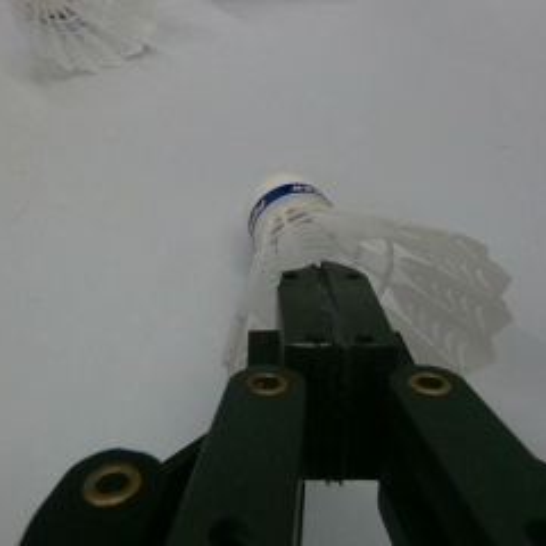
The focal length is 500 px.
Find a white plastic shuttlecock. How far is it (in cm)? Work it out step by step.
Location: (85, 32)
Opposite edges: (28, 36), (146, 36)
Span in the image = 146 - 28 = 118 px
True span: about 5.8 cm
Distance from the camera = focal length * true span / span in the image = 500 * 5.8 / 118 = 24.6 cm
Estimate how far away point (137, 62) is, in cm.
23.2
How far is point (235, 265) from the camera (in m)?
0.16
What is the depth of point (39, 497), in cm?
11.2
